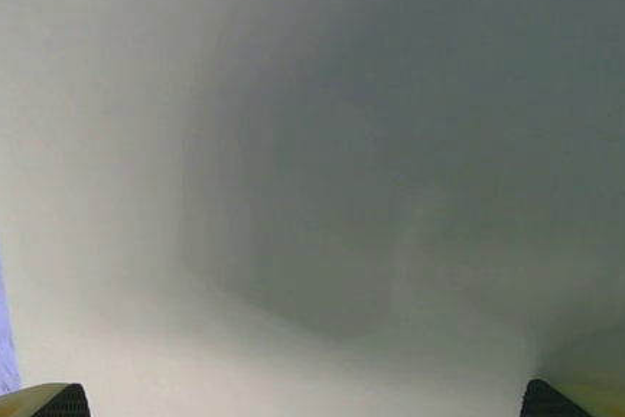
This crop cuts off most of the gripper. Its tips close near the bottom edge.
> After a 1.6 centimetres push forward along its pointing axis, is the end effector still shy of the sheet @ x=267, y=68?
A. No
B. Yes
B
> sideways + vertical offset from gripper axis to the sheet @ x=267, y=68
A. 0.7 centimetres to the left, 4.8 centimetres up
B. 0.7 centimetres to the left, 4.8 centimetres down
A
